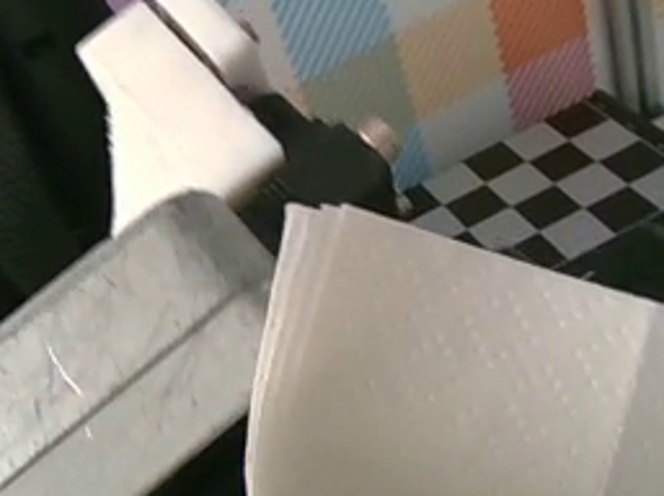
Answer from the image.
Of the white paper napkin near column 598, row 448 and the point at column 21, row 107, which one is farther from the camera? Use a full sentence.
Between the point at column 21, row 107 and the white paper napkin near column 598, row 448, the more distant from the lens is the point at column 21, row 107.
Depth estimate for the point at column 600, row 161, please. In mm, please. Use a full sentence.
The camera sees the point at column 600, row 161 at a depth of 827 millimetres.
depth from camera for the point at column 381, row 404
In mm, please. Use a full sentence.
The distance between the lens and the point at column 381, row 404 is 115 millimetres.
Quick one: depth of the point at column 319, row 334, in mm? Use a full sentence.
The point at column 319, row 334 appears at a camera distance of 112 millimetres.
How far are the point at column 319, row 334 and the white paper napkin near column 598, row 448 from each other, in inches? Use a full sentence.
The estimated distance from the white paper napkin near column 598, row 448 to the point at column 319, row 334 is 1.4 inches.
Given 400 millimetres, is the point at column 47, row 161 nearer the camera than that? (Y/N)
Y
